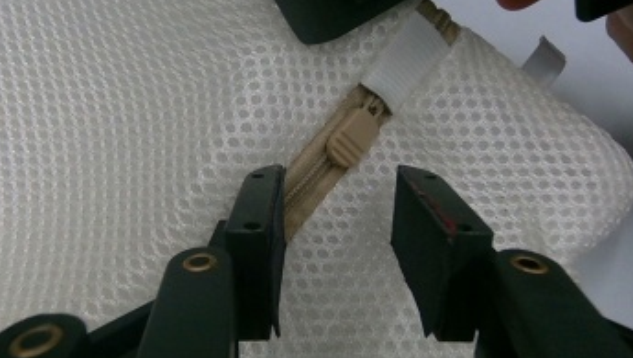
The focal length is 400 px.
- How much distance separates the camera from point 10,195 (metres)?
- 0.12 metres.
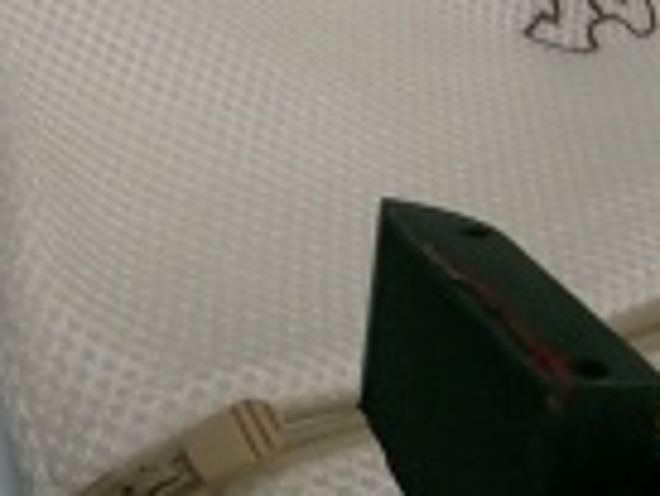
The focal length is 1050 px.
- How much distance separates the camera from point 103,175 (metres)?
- 0.22 metres.
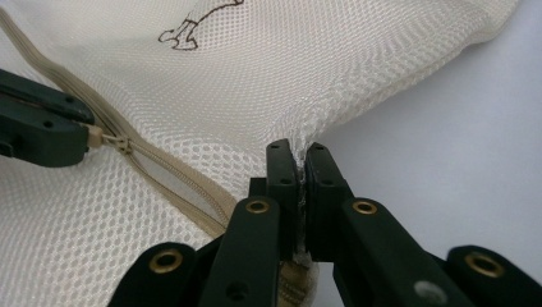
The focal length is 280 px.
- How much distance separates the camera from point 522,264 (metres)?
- 0.12 metres.
